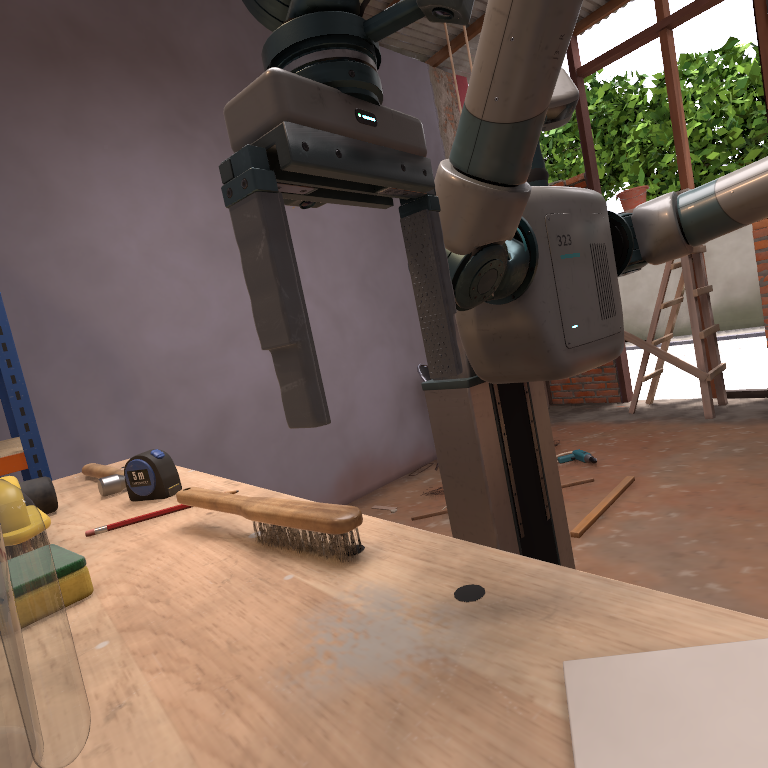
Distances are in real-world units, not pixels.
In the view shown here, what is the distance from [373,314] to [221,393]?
1.302 metres

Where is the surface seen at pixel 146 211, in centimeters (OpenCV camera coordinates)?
(-121.4, -88.2, 250.5)

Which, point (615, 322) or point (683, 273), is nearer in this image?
point (615, 322)

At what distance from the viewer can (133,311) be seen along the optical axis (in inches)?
95.54

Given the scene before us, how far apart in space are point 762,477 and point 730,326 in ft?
23.064

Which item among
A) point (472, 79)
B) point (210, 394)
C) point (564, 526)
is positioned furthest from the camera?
point (210, 394)

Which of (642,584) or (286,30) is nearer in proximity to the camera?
(286,30)

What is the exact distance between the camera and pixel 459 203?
580 millimetres

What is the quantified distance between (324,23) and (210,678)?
1.154ft

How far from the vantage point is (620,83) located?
9874 mm

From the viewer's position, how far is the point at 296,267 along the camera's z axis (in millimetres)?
248

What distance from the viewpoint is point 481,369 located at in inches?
32.69

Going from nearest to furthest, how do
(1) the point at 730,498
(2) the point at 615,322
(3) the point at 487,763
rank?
1. (3) the point at 487,763
2. (2) the point at 615,322
3. (1) the point at 730,498

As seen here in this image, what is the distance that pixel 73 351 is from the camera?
2237mm

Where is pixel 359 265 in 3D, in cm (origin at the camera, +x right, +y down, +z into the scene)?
(-17.5, -84.5, 349.3)

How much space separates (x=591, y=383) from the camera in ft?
15.582

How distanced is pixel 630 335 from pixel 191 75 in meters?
3.421

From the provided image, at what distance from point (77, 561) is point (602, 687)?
1.281ft

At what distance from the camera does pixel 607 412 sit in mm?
4289

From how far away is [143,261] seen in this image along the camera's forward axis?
247.7 cm

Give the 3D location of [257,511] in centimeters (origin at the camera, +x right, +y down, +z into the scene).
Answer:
(-10.9, 11.0, 42.1)

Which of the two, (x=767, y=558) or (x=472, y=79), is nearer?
(x=472, y=79)

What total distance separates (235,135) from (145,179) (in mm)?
2690
